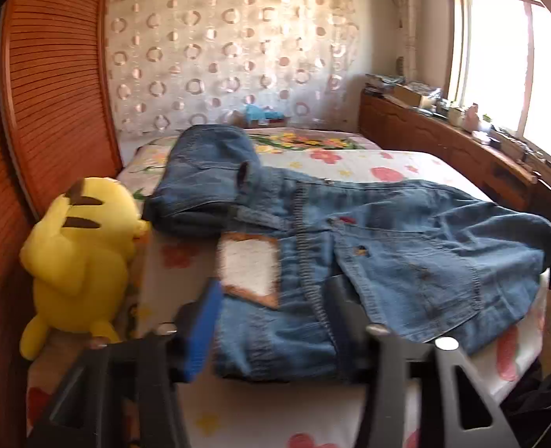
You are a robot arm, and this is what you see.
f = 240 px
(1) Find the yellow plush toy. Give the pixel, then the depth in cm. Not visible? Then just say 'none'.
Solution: 78,259, 32 cm
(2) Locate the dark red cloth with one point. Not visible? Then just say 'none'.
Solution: none
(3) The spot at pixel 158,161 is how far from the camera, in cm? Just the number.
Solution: 97
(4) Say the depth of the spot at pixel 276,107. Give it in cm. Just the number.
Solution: 193
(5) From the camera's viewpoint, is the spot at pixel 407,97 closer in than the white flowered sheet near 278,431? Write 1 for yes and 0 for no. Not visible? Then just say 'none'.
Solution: 0
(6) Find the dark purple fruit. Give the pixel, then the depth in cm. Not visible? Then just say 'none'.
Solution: none
